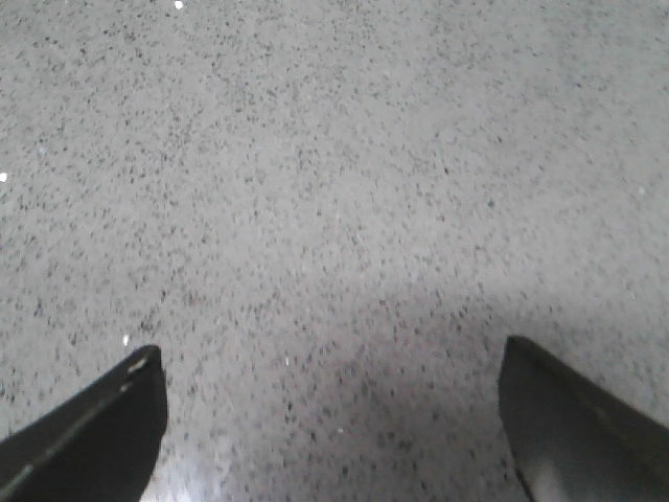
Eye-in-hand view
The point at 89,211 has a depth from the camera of 243mm.
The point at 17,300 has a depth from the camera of 227mm.
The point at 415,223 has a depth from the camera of 242mm.
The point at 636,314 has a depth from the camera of 226mm.
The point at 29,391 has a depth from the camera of 213mm.
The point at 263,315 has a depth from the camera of 225mm.
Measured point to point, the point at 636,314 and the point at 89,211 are 252mm apart.
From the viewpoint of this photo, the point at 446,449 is 206mm away.
